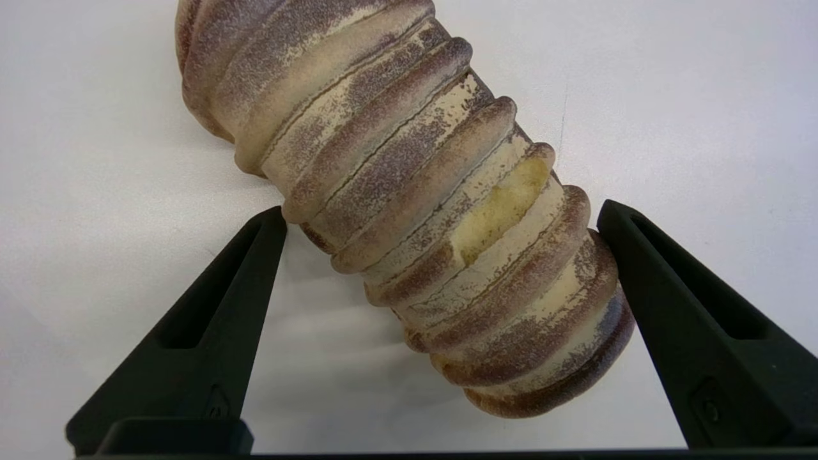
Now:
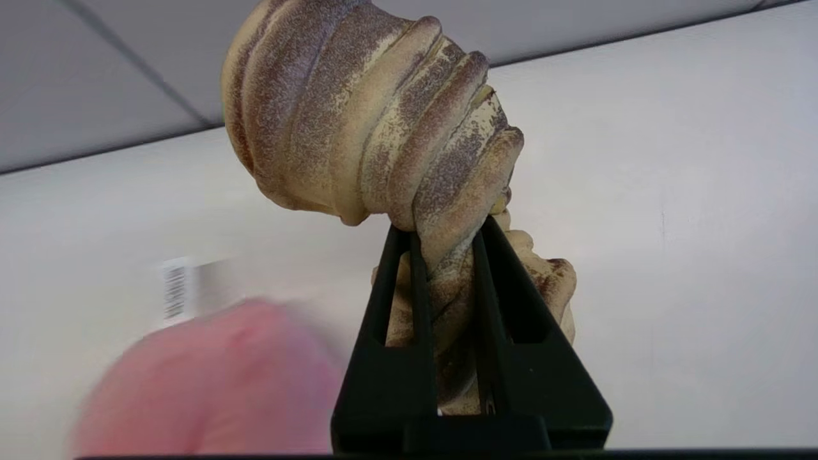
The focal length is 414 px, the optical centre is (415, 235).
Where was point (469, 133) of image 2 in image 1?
moved
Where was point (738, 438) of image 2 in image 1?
out of view
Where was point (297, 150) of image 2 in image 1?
moved
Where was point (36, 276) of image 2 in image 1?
out of view
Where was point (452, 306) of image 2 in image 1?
moved
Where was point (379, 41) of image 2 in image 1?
moved
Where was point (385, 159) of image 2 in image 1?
moved
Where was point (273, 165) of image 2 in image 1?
on the gripper
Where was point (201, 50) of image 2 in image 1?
out of view
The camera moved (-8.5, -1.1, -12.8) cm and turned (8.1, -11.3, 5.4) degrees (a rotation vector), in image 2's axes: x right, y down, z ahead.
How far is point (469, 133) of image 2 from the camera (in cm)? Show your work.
Same point in image 1: it moved, so can't triangulate
Depth ~ 9.4 cm
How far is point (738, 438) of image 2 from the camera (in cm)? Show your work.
Same point in image 1: out of view, so can't triangulate
Depth ~ 24.9 cm
